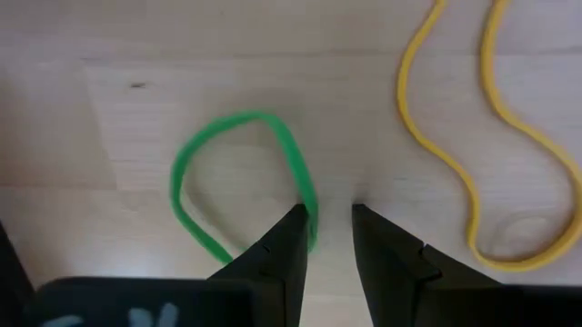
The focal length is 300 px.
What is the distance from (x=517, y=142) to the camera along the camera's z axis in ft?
0.296

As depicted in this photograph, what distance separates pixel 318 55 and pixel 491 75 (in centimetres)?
4.9

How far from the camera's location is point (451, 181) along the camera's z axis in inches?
3.84

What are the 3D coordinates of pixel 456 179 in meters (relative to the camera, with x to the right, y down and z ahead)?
(0.054, 0.004, 0.097)

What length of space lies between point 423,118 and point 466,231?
4.7 cm

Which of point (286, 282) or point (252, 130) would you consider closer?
point (286, 282)

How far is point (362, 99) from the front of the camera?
0.089 m

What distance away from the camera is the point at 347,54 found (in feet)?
0.277

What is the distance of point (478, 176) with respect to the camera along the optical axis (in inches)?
3.78

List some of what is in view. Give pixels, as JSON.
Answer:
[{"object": "green band", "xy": [195, 154]}, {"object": "yellow band", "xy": [467, 179]}]

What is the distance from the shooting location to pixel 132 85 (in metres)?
0.094

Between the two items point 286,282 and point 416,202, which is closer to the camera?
point 286,282

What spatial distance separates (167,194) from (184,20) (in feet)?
0.200

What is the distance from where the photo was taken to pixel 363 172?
3.91 inches

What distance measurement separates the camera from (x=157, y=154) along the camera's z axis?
0.104 m

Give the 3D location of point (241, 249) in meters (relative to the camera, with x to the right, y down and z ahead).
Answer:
(-0.021, 0.033, 0.118)

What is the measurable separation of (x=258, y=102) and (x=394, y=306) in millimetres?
68
